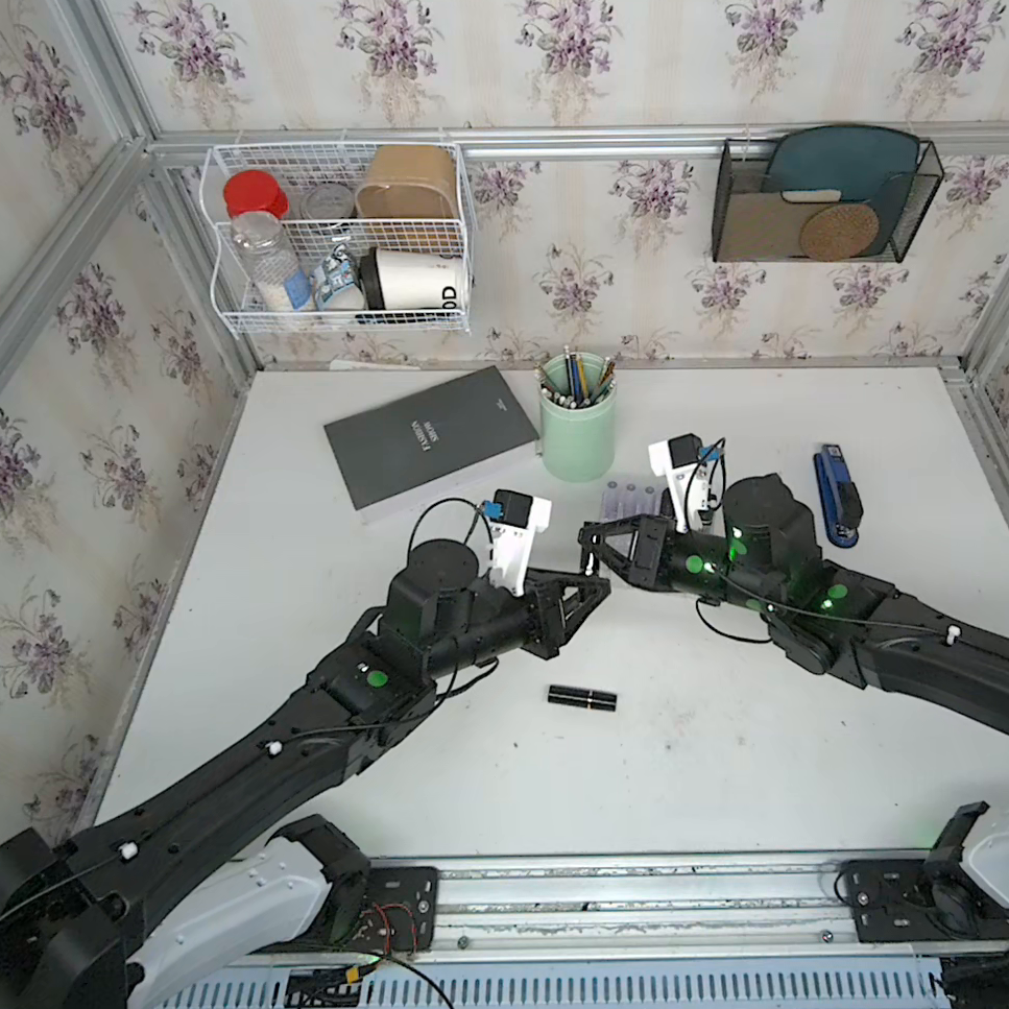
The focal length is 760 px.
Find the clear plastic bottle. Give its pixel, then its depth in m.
(268, 255), 0.878 m
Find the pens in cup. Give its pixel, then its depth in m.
(568, 386), 1.041 m
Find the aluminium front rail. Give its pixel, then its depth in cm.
(618, 911), 76.0 cm
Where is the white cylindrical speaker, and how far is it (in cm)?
(394, 278), 94.6 cm
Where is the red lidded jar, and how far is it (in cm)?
(245, 191), 93.3 cm
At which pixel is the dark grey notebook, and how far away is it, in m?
(384, 450), 1.072 m
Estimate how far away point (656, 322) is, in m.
1.214
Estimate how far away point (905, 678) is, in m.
0.550
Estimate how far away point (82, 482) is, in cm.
87.8
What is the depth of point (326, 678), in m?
0.573
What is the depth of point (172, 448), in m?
1.068
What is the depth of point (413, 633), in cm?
58.5
